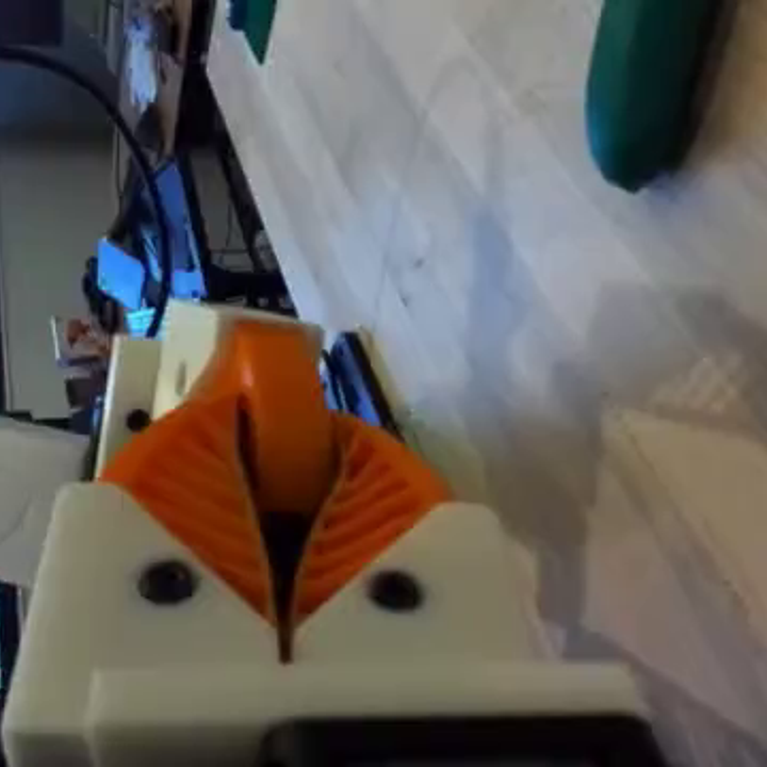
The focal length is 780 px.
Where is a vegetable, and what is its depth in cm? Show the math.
Location: (648, 88)
Edges: (588, 78), (700, 101)
Size in the image = √((700 - 588)² + (101 - 78)²) = 114 px
Real size ≈ 3.7 cm
Distance from the camera = focal length · real size / size in the image = 780 · 3.7 / 114 = 25.3 cm
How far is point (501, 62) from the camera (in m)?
0.354
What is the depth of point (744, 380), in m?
0.248
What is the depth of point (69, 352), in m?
1.692
